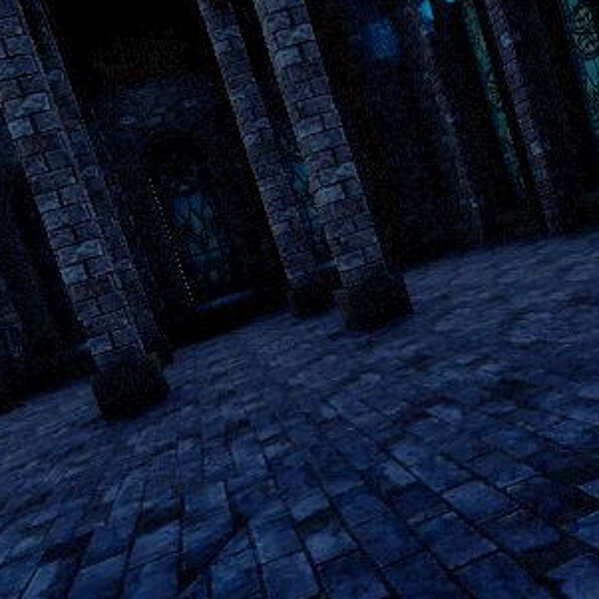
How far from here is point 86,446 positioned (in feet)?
19.7

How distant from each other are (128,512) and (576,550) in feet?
8.39

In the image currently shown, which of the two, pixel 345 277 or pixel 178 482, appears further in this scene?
pixel 345 277

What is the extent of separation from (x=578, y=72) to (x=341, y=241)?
5.81 metres

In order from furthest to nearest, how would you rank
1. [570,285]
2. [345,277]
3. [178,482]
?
[345,277]
[570,285]
[178,482]

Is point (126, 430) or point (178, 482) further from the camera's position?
point (126, 430)

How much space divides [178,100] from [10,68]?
8122 millimetres

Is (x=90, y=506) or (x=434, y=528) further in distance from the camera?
(x=90, y=506)

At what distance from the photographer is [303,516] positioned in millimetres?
2718

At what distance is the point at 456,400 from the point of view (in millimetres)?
3616

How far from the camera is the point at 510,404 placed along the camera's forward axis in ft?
10.6

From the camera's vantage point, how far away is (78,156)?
35.8 ft

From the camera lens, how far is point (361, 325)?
7514 mm

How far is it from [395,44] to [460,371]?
13251mm

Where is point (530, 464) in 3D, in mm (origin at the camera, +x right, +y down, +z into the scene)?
(924, 660, 2472)

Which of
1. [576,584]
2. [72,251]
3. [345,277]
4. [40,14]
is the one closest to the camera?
[576,584]

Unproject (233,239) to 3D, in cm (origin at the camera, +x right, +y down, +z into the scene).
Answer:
(-149, -137, 1501)

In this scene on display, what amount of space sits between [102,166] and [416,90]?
756 centimetres

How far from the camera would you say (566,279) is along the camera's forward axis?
644cm

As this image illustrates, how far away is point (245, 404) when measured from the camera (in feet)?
18.0

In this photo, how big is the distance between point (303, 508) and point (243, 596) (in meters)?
0.64

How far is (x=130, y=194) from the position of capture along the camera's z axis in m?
14.7

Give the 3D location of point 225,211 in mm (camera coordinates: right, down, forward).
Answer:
(-1666, -2007, 14956)
